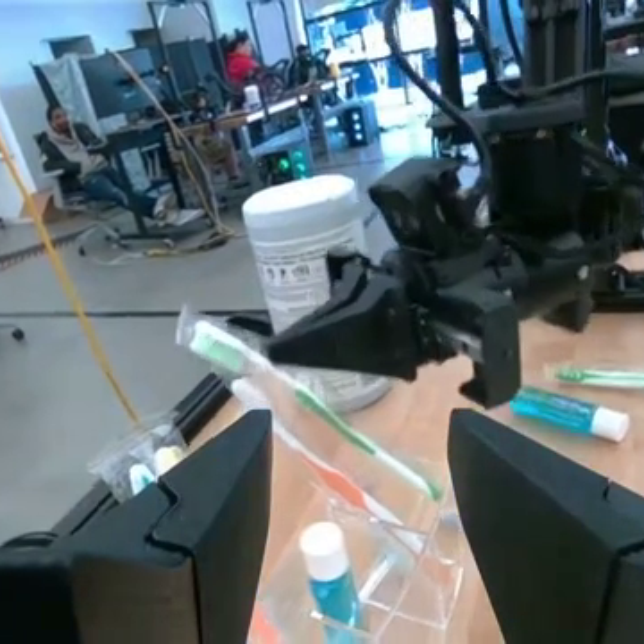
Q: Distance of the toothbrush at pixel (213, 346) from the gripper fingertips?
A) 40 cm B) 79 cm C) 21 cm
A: C
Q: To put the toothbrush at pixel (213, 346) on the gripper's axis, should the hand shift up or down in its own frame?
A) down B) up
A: A
